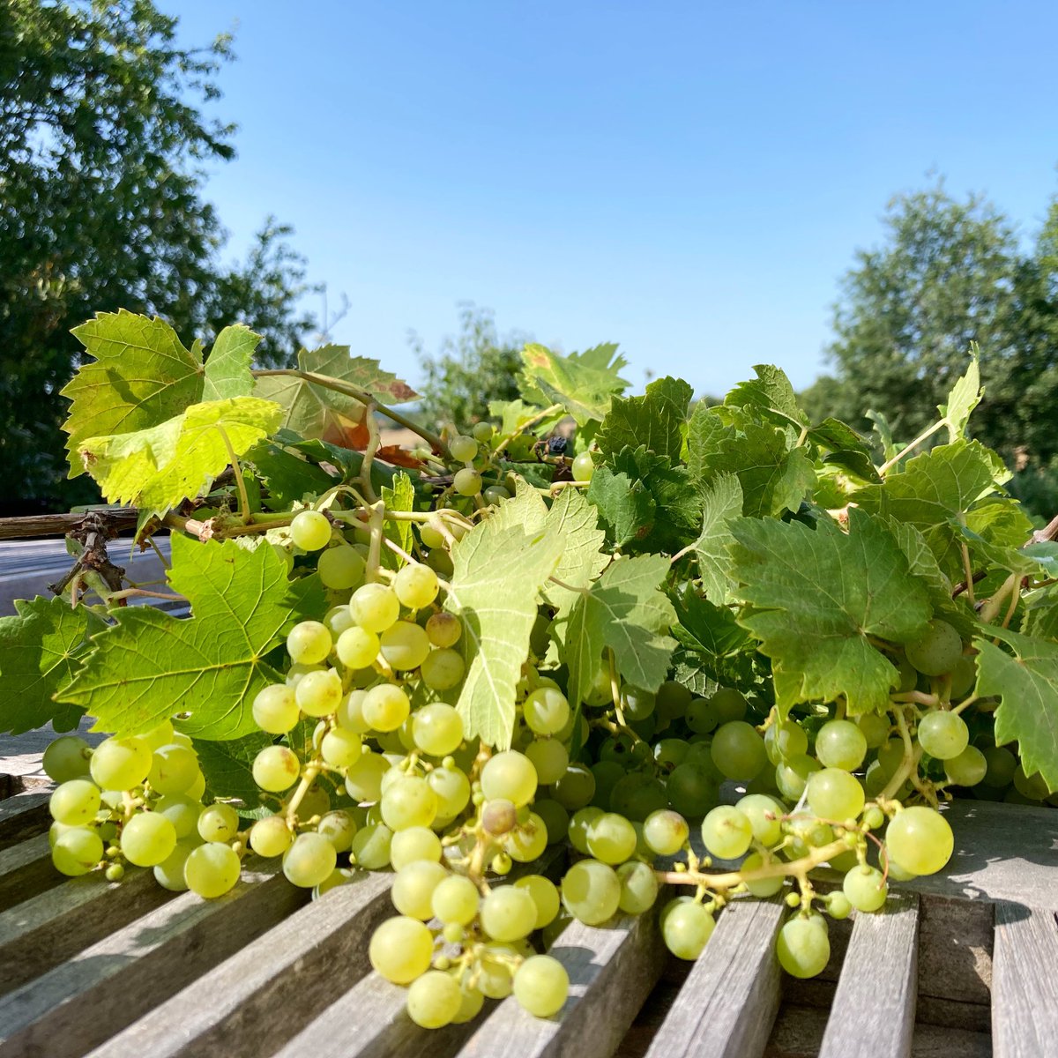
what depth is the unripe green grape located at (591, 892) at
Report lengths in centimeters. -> About 33.0 centimeters from the camera.
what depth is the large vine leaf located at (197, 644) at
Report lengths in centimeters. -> About 37.6 centimeters from the camera.
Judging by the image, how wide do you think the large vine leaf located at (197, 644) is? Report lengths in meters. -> I'd estimate 0.074 meters.
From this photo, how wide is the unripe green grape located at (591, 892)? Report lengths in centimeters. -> I'd estimate 1.4 centimeters.
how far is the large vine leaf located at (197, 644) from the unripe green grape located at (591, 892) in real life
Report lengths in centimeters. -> Straight line: 12.8 centimeters.
